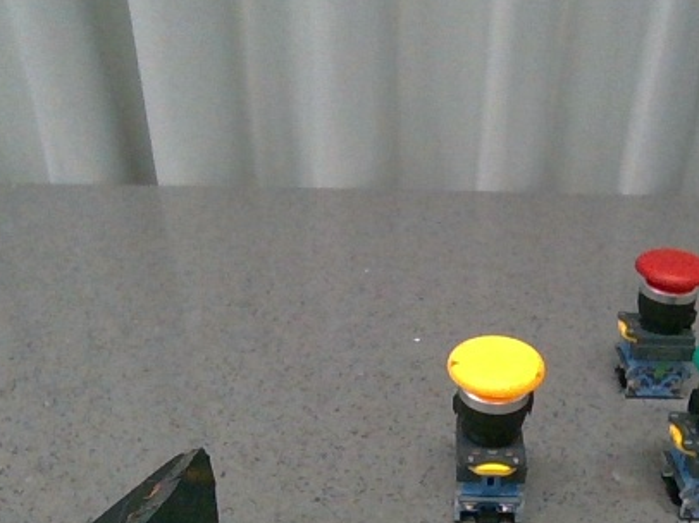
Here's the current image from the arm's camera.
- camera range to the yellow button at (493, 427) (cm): 26.2
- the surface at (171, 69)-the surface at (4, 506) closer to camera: surface at (4, 506)
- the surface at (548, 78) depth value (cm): 63.3
